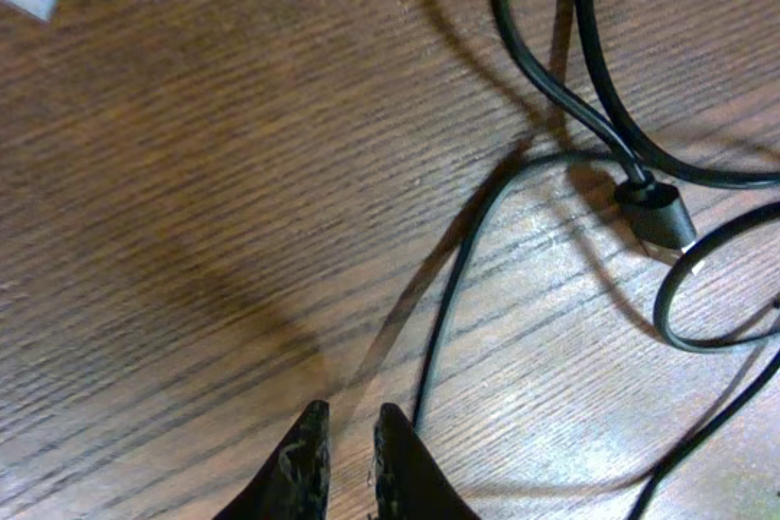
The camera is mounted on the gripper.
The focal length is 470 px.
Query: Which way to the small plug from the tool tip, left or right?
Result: Right.
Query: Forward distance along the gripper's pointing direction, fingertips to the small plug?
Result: Approx. 3.7 cm.
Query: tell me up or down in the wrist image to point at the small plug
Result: Up.
